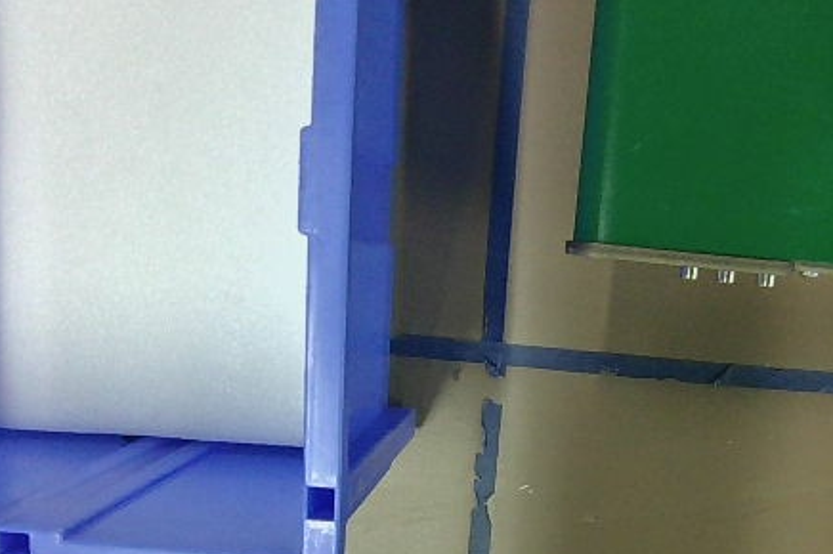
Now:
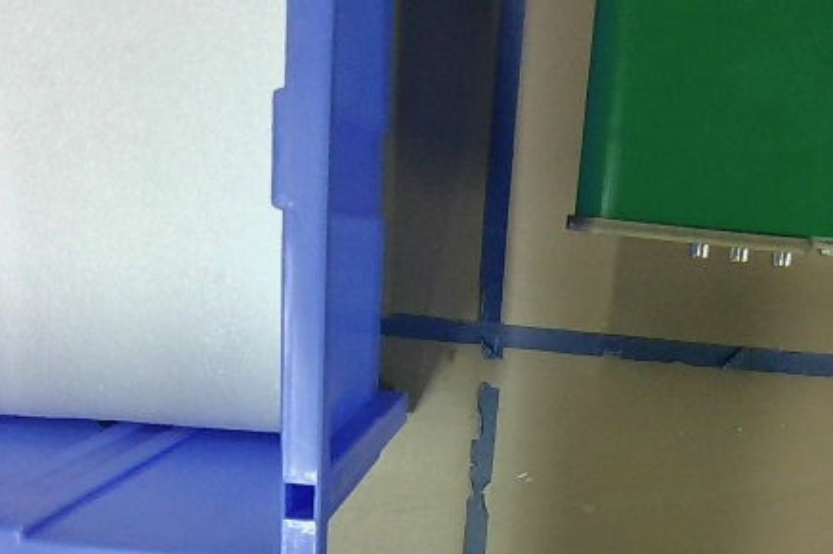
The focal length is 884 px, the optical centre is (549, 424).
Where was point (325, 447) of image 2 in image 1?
[344, 454]
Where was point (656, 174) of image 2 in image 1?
[648, 203]
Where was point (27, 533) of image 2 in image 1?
[65, 536]
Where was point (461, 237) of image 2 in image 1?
[466, 262]
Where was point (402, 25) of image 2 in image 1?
[411, 66]
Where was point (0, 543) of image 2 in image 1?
[41, 544]
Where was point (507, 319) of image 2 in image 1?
[509, 339]
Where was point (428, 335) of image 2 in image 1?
[435, 354]
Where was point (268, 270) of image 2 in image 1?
[285, 293]
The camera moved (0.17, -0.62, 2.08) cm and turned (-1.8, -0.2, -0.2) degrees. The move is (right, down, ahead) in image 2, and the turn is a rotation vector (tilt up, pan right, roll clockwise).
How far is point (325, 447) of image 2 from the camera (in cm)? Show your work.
Same point in image 1: (344, 454)
Lens distortion: small
With the camera's turn undone = (344, 454) rotated by (1.8, 0.2, 0.2) degrees = (347, 425)
Disparity in x = 347 - 325 = 22 px
Pixels from centre = 347 - 549 = -202 px
Depth = (focal length · move right - pixels from centre · move ahead) / disparity = (884 · 0.17 - (-202) · 2.08) / 22 = (150.28 - (-420.16)) / 22 = 570.44 / 22 = 25.9 cm
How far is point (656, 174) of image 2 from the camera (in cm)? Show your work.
Same point in image 1: (648, 203)
Lens distortion: small
With the camera's turn undone = (648, 203) rotated by (1.8, 0.2, 0.2) degrees = (653, 174)
Disparity in x = 653 - 656 = -3 px, too small to triangulate
Depth ≈ 28.8 cm
